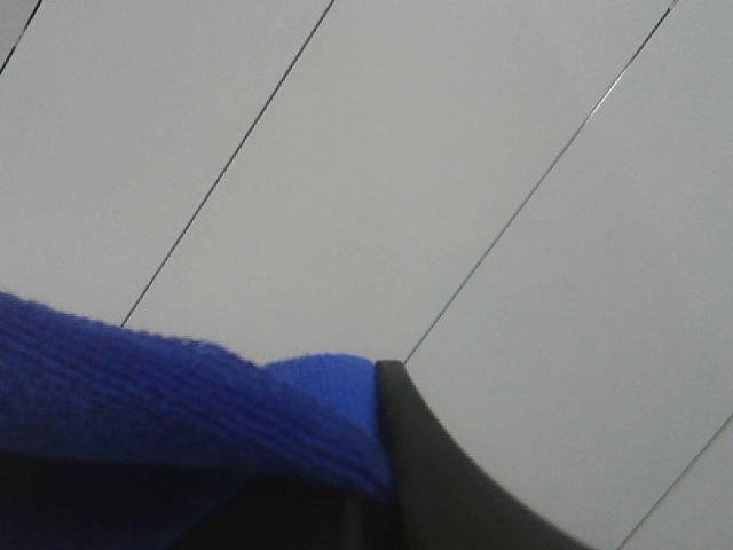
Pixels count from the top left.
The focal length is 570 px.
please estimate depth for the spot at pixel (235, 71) 24.5 inches
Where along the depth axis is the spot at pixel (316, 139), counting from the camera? 25.2 inches
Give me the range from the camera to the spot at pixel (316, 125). 25.1 inches
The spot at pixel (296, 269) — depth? 26.6 inches
